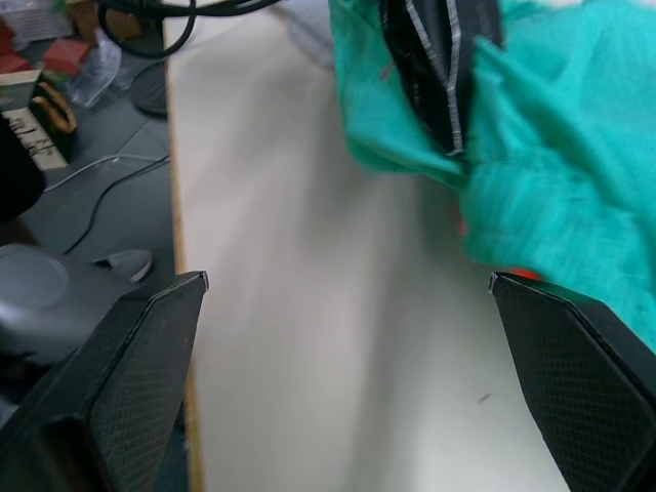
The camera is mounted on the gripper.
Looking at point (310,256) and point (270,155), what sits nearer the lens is point (310,256).
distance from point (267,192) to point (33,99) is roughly 1096 mm
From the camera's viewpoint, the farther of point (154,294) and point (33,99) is point (33,99).
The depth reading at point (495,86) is 105 mm.
